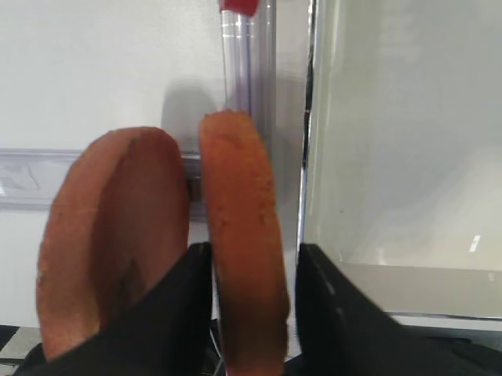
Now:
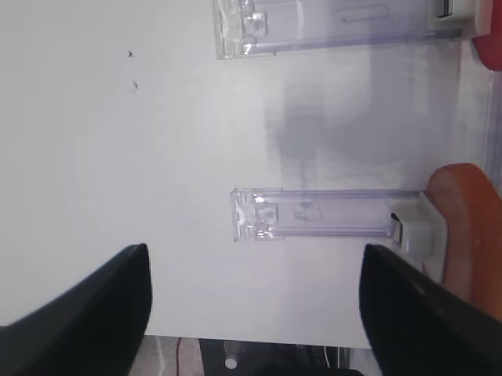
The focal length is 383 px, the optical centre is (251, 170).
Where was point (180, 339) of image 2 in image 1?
out of view
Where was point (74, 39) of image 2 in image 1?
out of view
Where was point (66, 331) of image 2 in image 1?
on the gripper
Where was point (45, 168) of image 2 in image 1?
out of view
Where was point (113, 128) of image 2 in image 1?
out of view
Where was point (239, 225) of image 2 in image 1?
out of view
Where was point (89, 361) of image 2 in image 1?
on the gripper
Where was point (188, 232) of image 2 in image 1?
out of view
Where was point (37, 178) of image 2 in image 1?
out of view
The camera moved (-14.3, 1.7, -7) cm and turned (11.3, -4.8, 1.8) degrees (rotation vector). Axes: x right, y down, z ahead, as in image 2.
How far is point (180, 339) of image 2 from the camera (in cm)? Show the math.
In image 1: out of view, so can't triangulate
Estimated depth ~ 32.5 cm
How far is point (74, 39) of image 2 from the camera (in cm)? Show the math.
In image 1: out of view, so can't triangulate
Estimated depth ~ 26.7 cm
